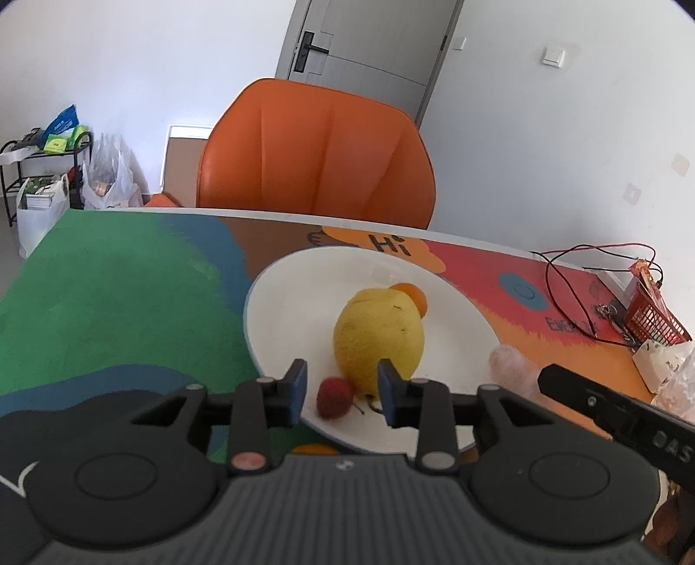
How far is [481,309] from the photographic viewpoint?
1.164 ft

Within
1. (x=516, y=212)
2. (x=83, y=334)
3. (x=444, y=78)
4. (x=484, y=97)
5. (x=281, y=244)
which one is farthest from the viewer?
(x=444, y=78)

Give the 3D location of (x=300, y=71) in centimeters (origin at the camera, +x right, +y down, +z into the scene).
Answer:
(-22.1, -111.8, 136.8)

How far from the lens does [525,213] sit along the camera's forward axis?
1031 mm

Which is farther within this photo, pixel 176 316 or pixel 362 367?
pixel 176 316

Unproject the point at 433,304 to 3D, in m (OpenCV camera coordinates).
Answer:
(0.082, 0.013, 0.287)

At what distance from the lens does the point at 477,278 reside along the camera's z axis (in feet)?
1.36

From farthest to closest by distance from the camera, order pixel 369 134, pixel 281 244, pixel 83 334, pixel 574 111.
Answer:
pixel 574 111 > pixel 369 134 > pixel 281 244 > pixel 83 334

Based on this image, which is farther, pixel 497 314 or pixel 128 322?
pixel 497 314

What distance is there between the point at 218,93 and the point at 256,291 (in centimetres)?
160.6

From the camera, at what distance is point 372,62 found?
1414 millimetres

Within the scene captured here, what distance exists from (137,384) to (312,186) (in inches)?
21.57

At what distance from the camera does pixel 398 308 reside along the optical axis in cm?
19.8

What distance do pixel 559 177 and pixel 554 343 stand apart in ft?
2.75

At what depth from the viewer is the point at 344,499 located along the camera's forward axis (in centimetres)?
4.9

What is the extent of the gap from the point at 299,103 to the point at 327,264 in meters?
0.45

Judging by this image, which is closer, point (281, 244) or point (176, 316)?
point (176, 316)

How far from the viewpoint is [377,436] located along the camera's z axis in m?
0.18

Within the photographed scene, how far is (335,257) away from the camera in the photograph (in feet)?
0.94

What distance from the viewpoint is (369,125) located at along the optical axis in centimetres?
60.8

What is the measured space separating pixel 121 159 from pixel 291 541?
1746mm

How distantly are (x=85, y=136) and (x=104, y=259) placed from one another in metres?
1.61

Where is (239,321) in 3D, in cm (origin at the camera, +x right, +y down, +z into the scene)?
(-8.2, 2.5, 24.4)
